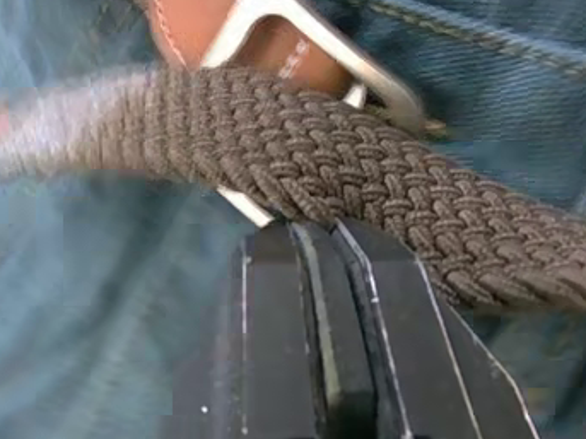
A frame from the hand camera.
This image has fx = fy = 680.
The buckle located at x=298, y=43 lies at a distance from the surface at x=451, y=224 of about 4 cm.
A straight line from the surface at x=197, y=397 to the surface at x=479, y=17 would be 9 cm long.
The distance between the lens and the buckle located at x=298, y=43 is 12 cm.
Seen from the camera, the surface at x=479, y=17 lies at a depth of 12 cm.
